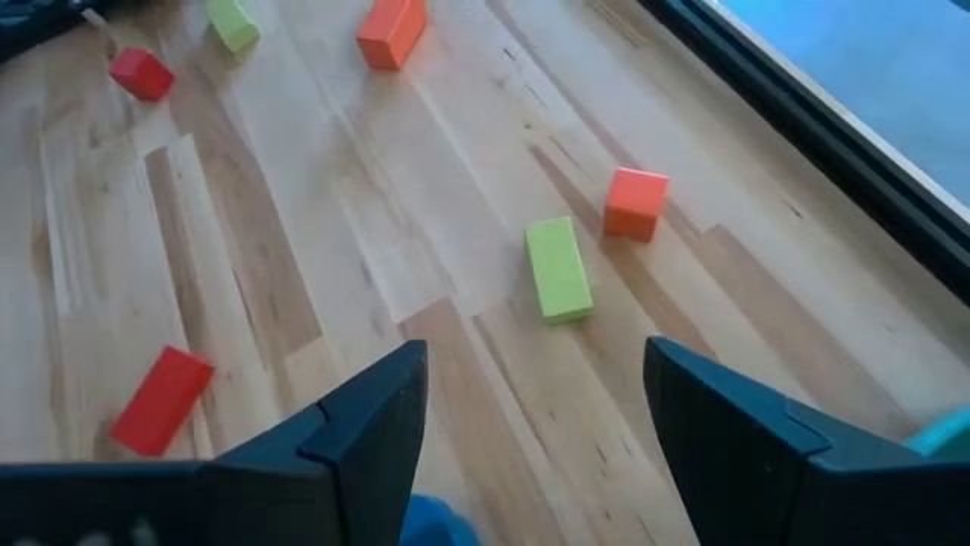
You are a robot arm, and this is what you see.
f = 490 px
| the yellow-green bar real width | 2.9 centimetres |
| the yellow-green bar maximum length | 6.3 centimetres |
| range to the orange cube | 28.3 centimetres |
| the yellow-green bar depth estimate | 29.1 centimetres |
